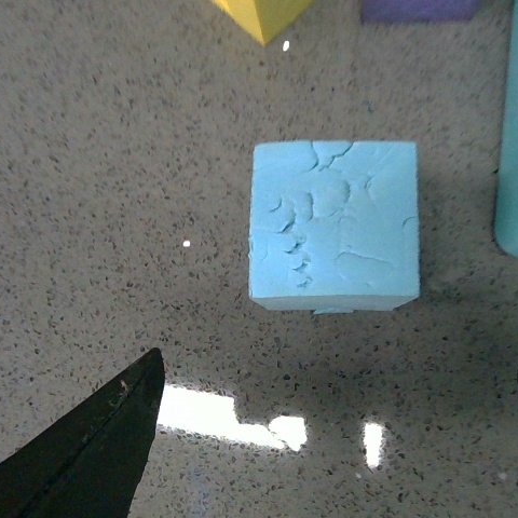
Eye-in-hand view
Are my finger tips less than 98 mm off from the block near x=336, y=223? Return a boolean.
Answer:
True
